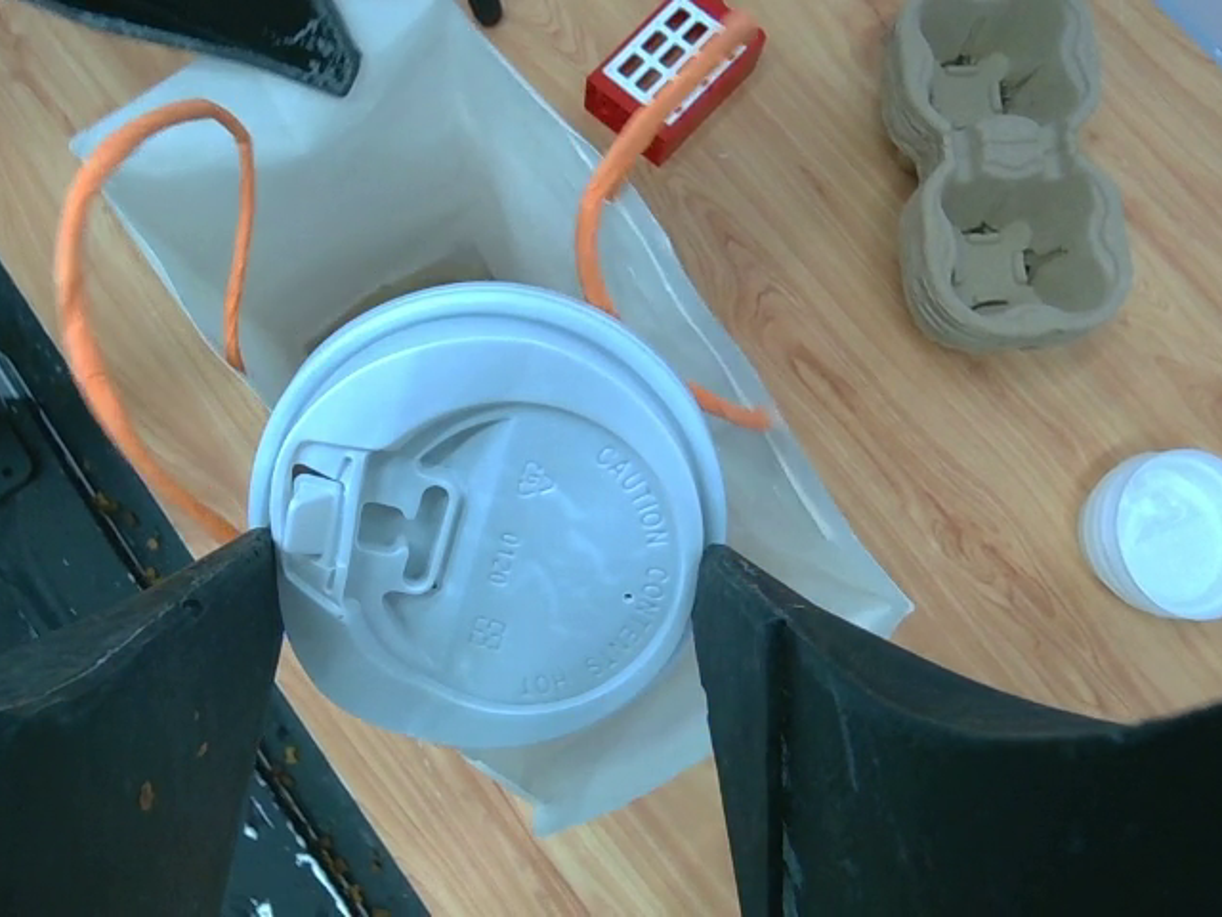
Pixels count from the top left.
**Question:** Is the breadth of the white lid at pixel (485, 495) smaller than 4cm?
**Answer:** no

